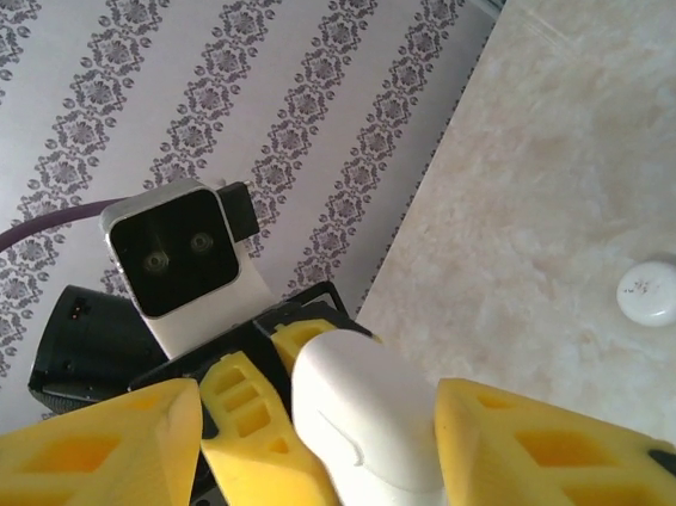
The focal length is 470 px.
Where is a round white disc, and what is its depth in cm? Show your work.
Location: (655, 291)
Opposite edges: (655, 260), (655, 326)
Size in the image = 326 − 260 = 66 px
Real size ≈ 4.9 cm
Distance from the camera = focal length × real size ÷ size in the image = 470 × 4.9 ÷ 66 = 34.9 cm
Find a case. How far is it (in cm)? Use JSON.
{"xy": [369, 421], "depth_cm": 9.5}
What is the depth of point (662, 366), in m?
0.337
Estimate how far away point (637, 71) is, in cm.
45.7
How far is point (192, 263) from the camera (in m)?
0.178
